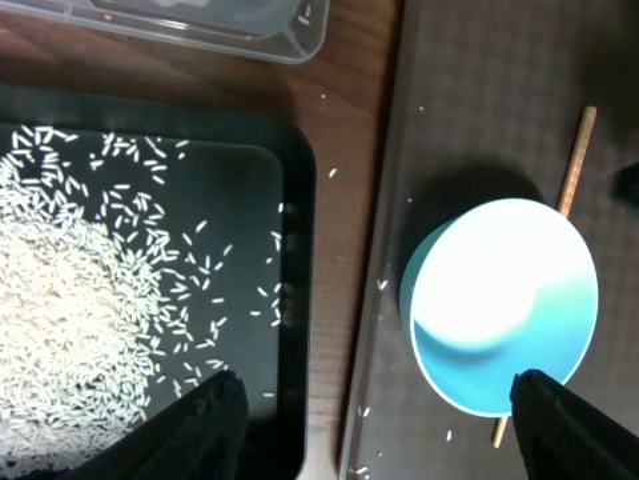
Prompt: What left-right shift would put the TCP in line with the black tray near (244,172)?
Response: left 69mm

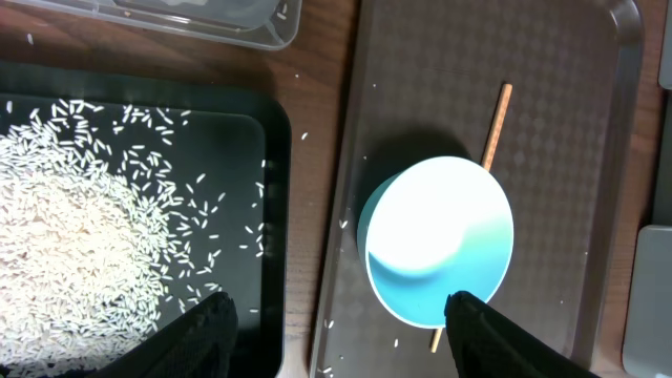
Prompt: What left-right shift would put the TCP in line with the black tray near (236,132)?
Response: left 68mm

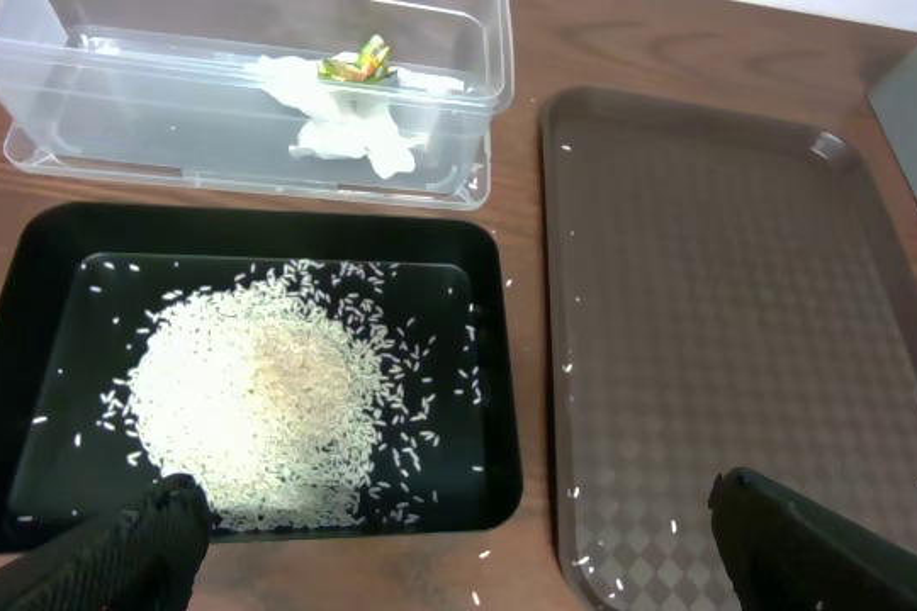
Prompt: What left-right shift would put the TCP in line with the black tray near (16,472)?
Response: left 226mm

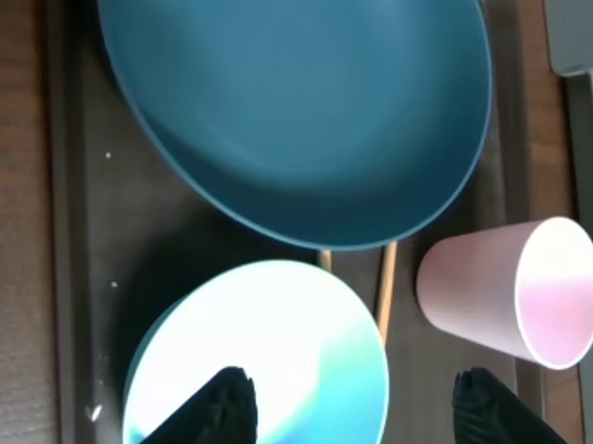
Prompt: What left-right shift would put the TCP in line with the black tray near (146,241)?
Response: left 91mm

